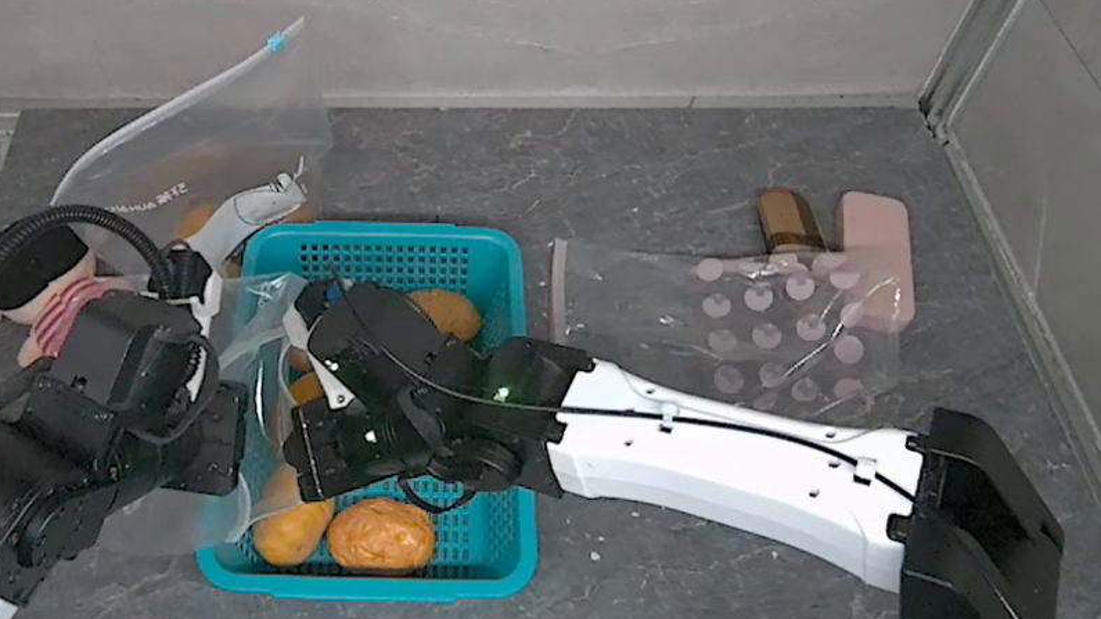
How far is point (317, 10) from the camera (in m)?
1.173
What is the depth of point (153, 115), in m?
0.815
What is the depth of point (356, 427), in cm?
67.5
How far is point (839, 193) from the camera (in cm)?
114.1
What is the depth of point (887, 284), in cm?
92.4
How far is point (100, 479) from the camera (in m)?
0.501
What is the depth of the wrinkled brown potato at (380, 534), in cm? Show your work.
Actual size: about 9.3 cm
Opposite edges: (324, 534), (435, 534)
Size in pixels = 435 - 324 = 111 px
Focal length: about 1010 px
Distance = focal length * actual size / size in pixels = 1010 * 9.3 / 111 = 84.6 cm
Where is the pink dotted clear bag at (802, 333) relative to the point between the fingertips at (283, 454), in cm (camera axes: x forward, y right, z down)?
17.2, 46.7, -7.0
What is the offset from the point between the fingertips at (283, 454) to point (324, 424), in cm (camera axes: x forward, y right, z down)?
-8.5, 4.0, -4.3
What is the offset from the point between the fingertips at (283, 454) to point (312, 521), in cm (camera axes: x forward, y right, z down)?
7.7, 1.5, 7.6
